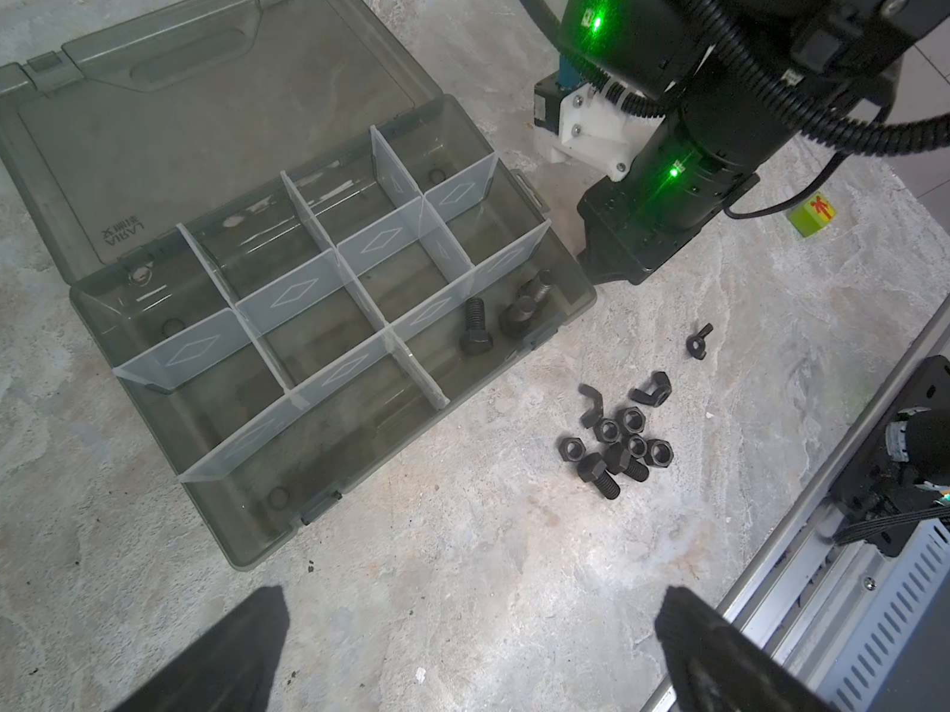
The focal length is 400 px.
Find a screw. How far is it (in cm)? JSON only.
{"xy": [475, 341], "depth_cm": 30.9}
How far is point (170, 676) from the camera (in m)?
0.065
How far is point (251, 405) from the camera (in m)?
0.291
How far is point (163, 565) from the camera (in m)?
0.262
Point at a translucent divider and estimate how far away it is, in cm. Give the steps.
Pixel: (458, 194)
Edge pixels: (434, 208), (494, 172)
Size in the image = √((494 - 434)² + (208 - 172)²) = 70 px
Physical size ≈ 5.8 cm
Depth = focal length × physical size / size in the image = 400 × 5.8 / 70 = 33.1 cm
